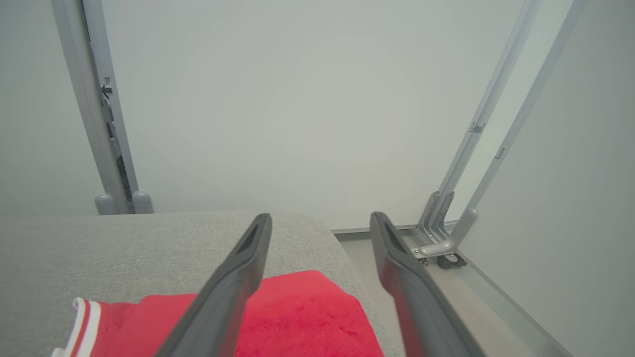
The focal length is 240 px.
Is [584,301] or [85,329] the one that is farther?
[584,301]

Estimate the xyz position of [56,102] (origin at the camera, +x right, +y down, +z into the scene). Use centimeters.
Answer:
(-51.4, -19.1, 45.8)

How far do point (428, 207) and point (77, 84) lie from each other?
1.040m

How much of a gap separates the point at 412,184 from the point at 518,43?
48.9 cm

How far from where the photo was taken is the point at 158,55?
48.0 cm

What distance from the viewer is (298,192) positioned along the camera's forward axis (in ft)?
2.437

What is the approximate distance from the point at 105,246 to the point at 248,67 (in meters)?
0.445

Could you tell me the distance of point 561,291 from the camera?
0.505 m

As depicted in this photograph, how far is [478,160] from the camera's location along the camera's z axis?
77.4 centimetres

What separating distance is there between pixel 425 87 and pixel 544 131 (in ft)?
1.009

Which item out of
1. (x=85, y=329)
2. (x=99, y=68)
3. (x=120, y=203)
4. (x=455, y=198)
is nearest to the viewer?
(x=85, y=329)

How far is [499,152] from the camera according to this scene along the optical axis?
66.3 cm

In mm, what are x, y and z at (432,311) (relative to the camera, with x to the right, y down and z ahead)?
(31, 30, 64)

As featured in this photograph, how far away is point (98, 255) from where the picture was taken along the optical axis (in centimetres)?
27.4

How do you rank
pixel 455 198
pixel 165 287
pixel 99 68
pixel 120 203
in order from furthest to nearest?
pixel 455 198 > pixel 120 203 > pixel 99 68 > pixel 165 287

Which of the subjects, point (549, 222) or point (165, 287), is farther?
point (549, 222)

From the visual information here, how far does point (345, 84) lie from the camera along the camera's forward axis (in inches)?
24.37

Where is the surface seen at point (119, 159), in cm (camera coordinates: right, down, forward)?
(-45.4, -9.0, 55.3)

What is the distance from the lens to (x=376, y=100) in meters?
0.662

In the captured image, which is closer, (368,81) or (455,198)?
(368,81)

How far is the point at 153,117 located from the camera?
53.1 centimetres

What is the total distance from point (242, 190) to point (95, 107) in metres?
0.358

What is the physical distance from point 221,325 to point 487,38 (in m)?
0.902
